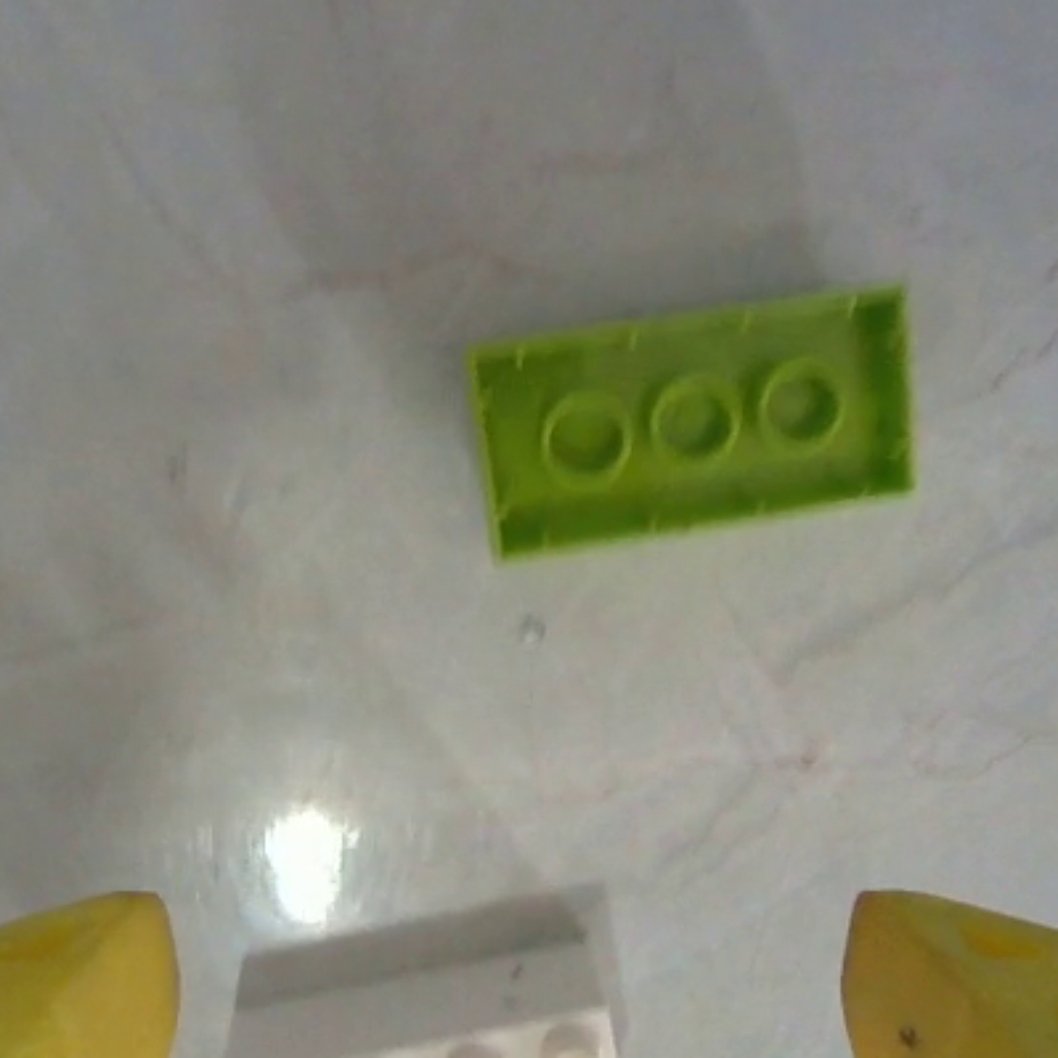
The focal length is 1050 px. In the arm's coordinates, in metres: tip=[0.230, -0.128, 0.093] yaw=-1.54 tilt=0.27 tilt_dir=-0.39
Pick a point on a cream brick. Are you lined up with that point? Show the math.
Cream brick: at (436, 1043)
Where the gripper would land: (449, 671)
Error right in the picture: about -0.005 m
Error up in the picture: about -0.057 m
Picture right, in the arm's axes = (cos(yaw), sin(yaw)) = (cos(-1.54), sin(-1.54)) = (0.031, -1.000)
Picture up, in the arm's axes = (-sin(yaw), cos(yaw)) = (1.000, 0.031)
Move = error right * picture right + error up * picture up = -0.005 * (0.031, -1.000) + (-0.057) * (1.000, 0.031) = (-0.057, 0.003) m
New position = tip + move = (0.230, -0.128) + (-0.057, 0.003) = (0.173, -0.125) m
Length of the move = sqrt((-0.057)^2 + 0.003^2) = 0.057 m
Lined up (within 0.02 m)? 0.057 >= 0.02, so no
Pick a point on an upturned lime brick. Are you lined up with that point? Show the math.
Upturned lime brick: at (696, 420)
Where the gripper would land: (449, 671)
Error right in the picture: about 0.036 m
Error up in the picture: about 0.041 m
Picture right, in the arm's axes = (cos(yaw), sin(yaw)) = (cos(-1.54), sin(-1.54)) = (0.031, -1.000)
Picture up, in the arm's axes = (-sin(yaw), cos(yaw)) = (1.000, 0.031)
Move = error right * picture right + error up * picture up = 0.036 * (0.031, -1.000) + 0.041 * (1.000, 0.031) = (0.042, -0.035) m
New position = tip + move = (0.230, -0.128) + (0.042, -0.035) = (0.272, -0.163) m
Length of the move = sqrt(0.042^2 + (-0.035)^2) = 0.055 m
Lined up (within 0.02 m)? 0.055 >= 0.02, so no
